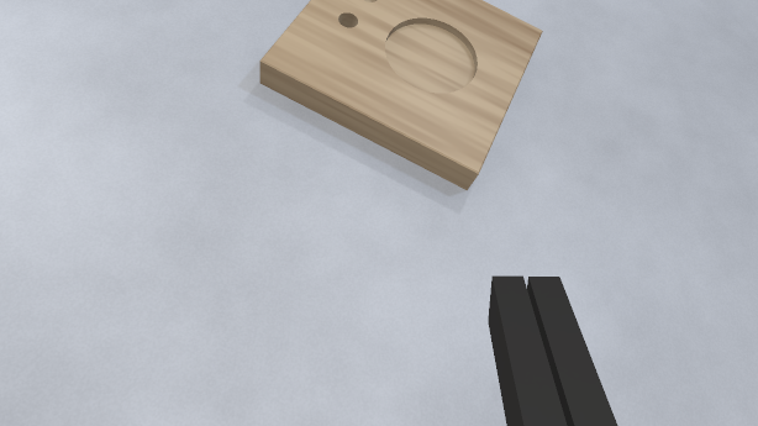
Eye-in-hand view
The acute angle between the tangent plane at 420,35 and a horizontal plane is 0°.
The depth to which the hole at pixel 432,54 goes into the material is 0.3 cm.
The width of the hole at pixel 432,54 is 3.7 cm.
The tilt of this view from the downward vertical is 26°.
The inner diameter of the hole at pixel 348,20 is 0.8 cm.
